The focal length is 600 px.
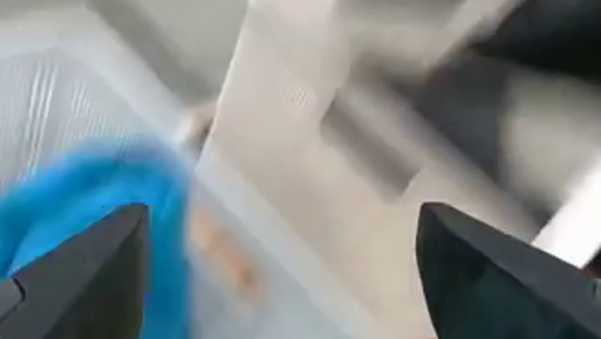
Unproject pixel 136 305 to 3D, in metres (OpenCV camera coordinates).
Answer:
(-0.026, 0.021, 0.093)

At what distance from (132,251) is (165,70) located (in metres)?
2.034

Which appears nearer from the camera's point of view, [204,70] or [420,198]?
[420,198]

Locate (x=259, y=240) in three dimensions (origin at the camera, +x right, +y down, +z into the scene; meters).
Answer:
(-0.022, 0.036, 0.305)

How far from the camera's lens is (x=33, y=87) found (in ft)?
1.092

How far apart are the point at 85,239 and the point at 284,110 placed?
1.231 ft

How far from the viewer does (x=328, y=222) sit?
476 millimetres

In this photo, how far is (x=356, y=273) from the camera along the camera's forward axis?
0.480 meters

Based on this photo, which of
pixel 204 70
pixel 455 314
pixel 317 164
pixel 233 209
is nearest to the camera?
pixel 455 314

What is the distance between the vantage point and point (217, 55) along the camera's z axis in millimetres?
2215

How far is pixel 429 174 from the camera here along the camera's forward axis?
0.397 meters

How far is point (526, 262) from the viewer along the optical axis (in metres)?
0.085

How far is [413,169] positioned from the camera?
40.0cm

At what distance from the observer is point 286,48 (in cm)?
42.9

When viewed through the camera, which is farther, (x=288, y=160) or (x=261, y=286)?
(x=288, y=160)

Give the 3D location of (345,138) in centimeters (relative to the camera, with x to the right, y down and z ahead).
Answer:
(3.1, -2.3, 42.7)

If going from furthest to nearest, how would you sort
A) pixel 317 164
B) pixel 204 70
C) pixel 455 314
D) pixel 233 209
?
pixel 204 70
pixel 317 164
pixel 233 209
pixel 455 314

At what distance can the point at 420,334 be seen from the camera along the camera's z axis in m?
0.463

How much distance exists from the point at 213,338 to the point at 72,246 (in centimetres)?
29.2

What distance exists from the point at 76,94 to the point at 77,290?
0.318m

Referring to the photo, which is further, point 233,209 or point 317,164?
point 317,164

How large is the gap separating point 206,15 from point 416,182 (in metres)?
2.100

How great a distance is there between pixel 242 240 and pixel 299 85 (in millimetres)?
160
